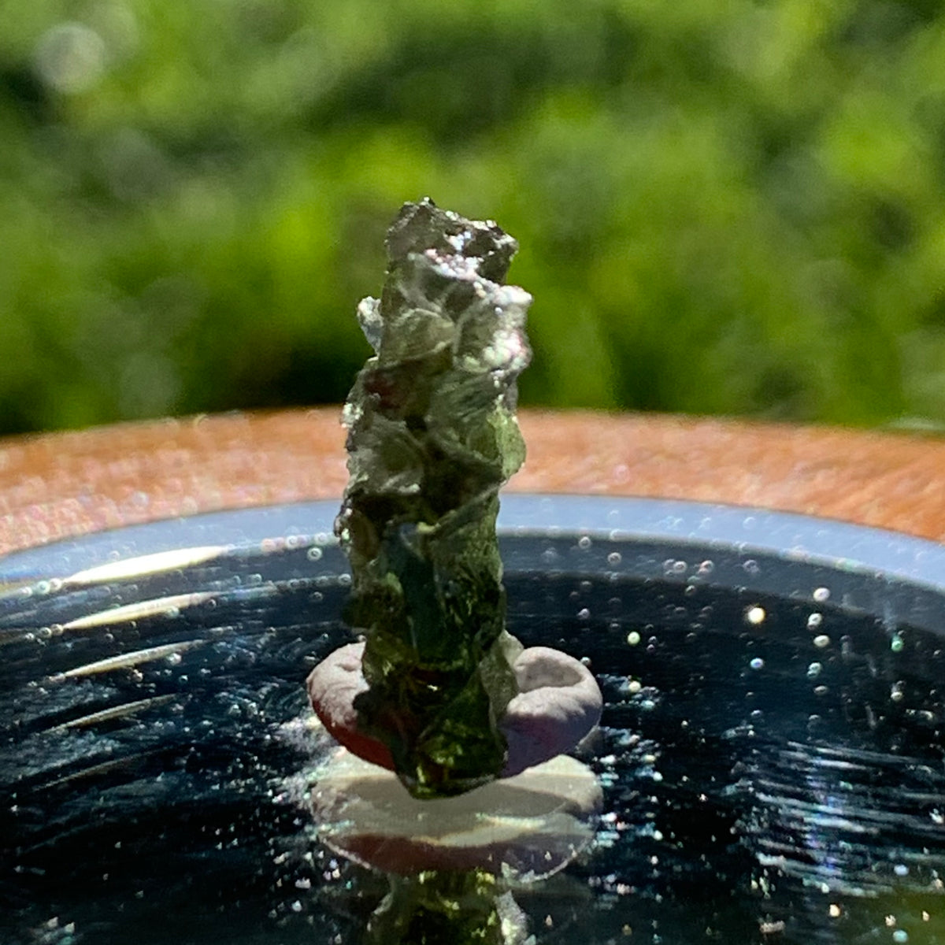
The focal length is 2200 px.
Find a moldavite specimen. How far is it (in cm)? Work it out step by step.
Position in the image: (435, 497)
Edge pixels: (430, 794), (439, 213)
Span in pixels = √((439 − 430)² + (794 − 213)²) = 581 px
Real span ≈ 2.1 cm
Depth = focal length × real span / span in pixels = 2200 × 2.1 / 581 = 8.0 cm
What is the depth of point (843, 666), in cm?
9.7
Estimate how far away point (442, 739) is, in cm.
8.0
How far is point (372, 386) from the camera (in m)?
0.079
